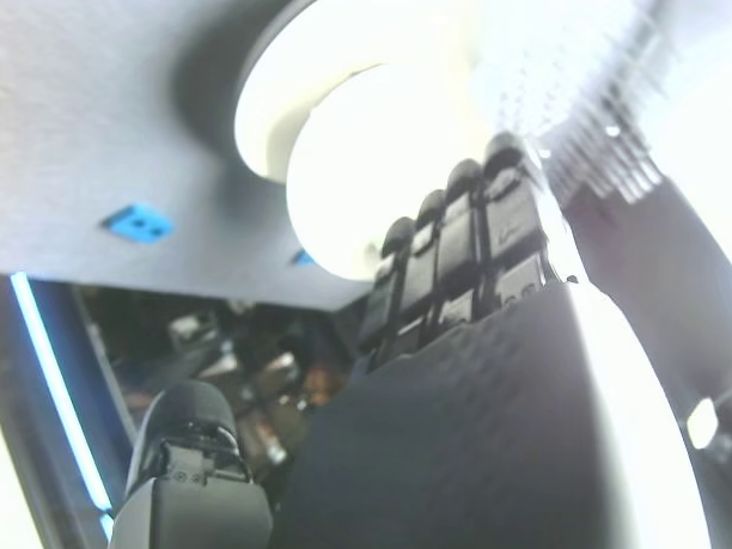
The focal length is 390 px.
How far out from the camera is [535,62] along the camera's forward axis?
39.1cm

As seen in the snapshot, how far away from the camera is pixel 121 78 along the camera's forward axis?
0.698 feet

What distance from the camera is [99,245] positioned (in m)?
0.321

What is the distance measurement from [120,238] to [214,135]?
12.1 centimetres

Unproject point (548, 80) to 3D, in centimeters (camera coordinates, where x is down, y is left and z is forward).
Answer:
(-21.8, -20.5, 43.6)

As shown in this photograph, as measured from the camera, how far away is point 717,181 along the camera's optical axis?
491 millimetres

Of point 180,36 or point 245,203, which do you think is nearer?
point 180,36

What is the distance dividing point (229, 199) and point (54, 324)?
1.197ft

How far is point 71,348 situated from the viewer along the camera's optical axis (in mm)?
540

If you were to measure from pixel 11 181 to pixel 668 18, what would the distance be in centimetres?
59.4

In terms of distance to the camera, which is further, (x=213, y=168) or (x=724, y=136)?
(x=724, y=136)

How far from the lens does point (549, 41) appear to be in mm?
371

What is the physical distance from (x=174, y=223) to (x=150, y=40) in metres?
0.167

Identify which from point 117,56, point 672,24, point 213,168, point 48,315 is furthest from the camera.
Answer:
point 48,315

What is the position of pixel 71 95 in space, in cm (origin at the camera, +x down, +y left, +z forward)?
(-8.9, 14.6, 20.7)

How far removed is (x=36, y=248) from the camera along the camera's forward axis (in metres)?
0.288

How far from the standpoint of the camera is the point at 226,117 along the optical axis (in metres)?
0.271

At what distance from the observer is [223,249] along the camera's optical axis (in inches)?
16.76

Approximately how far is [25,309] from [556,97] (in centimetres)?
70.8

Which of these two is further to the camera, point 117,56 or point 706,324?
point 706,324

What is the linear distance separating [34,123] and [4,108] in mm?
15

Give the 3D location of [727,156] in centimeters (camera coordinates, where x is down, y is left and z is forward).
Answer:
(-14.8, -44.9, 45.5)

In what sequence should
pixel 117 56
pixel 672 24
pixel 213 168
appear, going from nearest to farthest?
pixel 117 56
pixel 213 168
pixel 672 24
